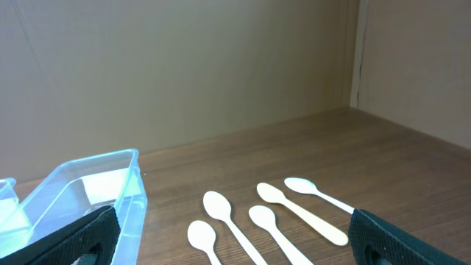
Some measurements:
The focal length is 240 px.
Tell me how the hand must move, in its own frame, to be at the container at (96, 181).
Go 0.237 meters left, 0.176 meters down and 0.261 meters forward.
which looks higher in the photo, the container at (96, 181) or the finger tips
The container at (96, 181) is higher in the photo.
